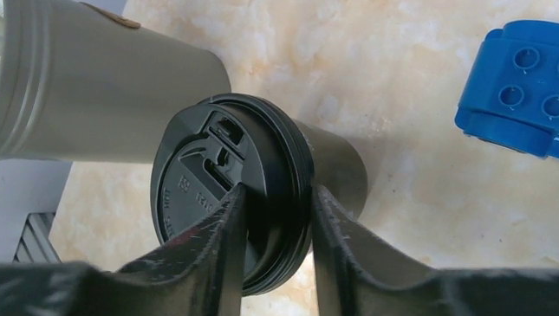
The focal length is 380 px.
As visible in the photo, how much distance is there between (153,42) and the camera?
0.861 feet

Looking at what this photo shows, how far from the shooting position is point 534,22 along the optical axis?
15.3 centimetres

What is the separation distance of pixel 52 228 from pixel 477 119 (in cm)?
51.5

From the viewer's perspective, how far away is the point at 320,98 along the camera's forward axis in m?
0.25

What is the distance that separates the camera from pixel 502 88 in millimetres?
153

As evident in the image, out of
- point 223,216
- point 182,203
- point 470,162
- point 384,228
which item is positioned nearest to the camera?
point 223,216

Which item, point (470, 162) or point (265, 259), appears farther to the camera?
point (470, 162)

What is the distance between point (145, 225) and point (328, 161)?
247 millimetres

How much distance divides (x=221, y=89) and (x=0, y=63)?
0.15 metres

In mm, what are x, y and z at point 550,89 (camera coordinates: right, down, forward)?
(109, -27, 145)

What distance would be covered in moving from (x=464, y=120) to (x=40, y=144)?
0.767 ft

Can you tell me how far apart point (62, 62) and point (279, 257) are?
15.9 centimetres

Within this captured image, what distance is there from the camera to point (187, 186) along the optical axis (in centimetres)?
17.2

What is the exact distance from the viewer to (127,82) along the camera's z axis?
237 mm

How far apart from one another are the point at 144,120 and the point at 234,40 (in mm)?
105

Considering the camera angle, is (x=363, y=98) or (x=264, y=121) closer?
(x=264, y=121)

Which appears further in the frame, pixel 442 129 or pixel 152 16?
pixel 152 16

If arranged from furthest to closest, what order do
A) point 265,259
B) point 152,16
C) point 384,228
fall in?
1. point 152,16
2. point 384,228
3. point 265,259

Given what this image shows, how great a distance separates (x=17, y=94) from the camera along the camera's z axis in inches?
7.56

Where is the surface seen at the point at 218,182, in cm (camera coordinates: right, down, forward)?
(-2.6, 1.0, 16.1)

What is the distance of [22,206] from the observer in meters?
0.52

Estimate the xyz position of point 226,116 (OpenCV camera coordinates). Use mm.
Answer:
(-22, -17, 155)

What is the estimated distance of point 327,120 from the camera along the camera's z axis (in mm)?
250
